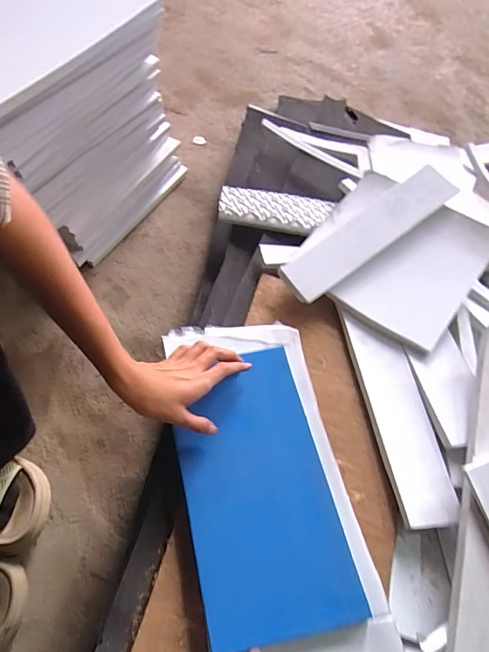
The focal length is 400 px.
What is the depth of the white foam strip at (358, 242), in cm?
56.1
